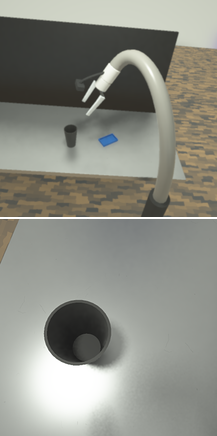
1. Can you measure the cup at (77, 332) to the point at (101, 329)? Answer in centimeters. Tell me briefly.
About 6.1 cm apart.
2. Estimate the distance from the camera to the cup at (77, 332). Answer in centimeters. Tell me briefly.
That's 31.9 cm.
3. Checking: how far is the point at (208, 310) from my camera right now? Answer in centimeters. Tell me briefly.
It's about 35.1 cm away.
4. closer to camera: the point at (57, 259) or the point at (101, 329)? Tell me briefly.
That would be the point at (101, 329).
